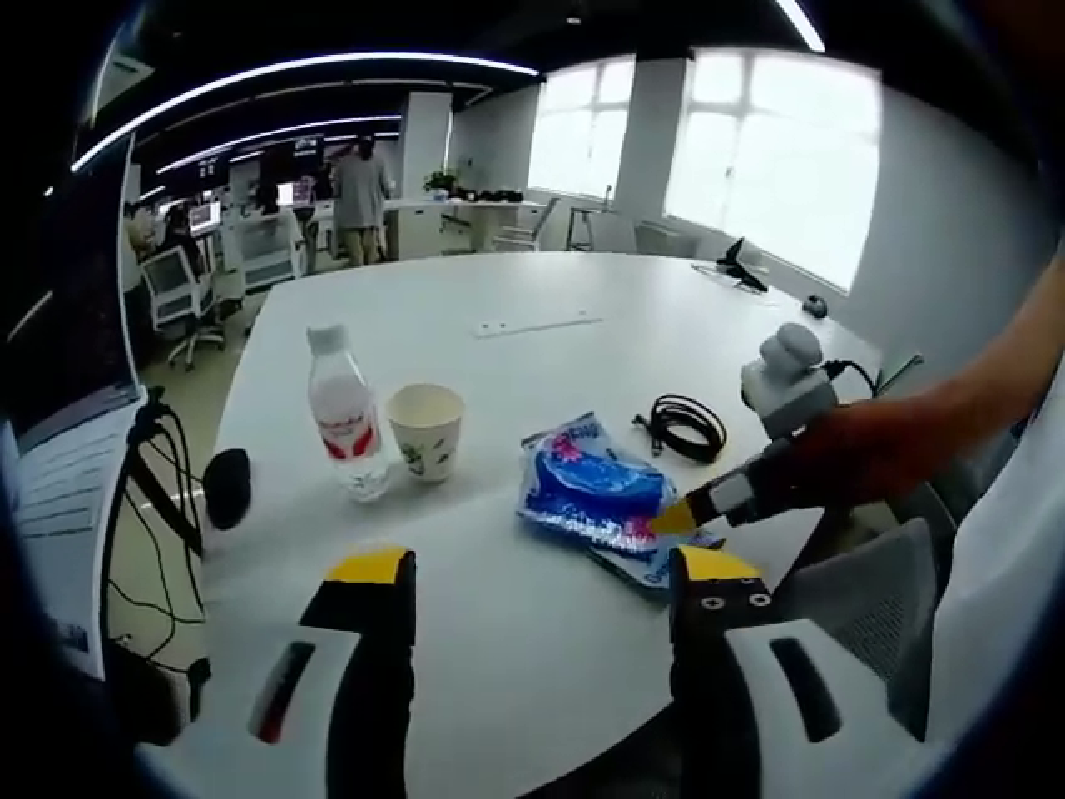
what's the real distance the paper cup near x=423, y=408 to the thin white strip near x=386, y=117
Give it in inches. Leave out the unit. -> 268.9
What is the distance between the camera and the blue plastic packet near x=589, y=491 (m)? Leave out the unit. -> 0.306
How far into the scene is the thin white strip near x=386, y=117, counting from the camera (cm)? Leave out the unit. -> 422.3
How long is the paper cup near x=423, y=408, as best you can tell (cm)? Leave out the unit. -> 9.1
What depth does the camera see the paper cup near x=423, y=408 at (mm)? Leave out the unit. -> 322
